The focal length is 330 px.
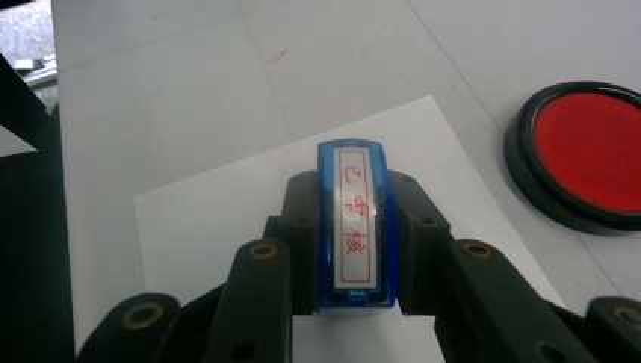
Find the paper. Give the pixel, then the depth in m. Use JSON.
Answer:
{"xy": [227, 220], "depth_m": 0.142}

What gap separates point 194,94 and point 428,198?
0.441 ft

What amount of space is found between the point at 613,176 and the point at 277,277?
14.3 centimetres

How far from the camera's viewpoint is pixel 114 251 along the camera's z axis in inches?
5.47

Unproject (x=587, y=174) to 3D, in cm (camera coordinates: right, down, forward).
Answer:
(10.7, -0.2, 13.0)

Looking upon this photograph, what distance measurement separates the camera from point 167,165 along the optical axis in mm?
154

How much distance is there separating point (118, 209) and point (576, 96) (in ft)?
0.692

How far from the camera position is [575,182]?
12.9 centimetres

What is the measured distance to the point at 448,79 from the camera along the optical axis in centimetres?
16.7

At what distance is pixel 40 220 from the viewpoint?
0.160 meters

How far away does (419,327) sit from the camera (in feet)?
0.399

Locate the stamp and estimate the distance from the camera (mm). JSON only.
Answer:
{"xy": [356, 223], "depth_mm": 88}

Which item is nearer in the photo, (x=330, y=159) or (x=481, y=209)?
(x=330, y=159)

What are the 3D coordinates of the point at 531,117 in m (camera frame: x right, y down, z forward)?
(0.091, -0.027, 0.141)

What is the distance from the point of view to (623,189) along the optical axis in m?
0.127

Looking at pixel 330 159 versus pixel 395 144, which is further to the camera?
pixel 395 144

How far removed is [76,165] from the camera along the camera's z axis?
0.156 metres

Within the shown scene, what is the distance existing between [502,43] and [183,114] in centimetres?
17.2

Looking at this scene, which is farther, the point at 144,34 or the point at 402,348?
the point at 144,34
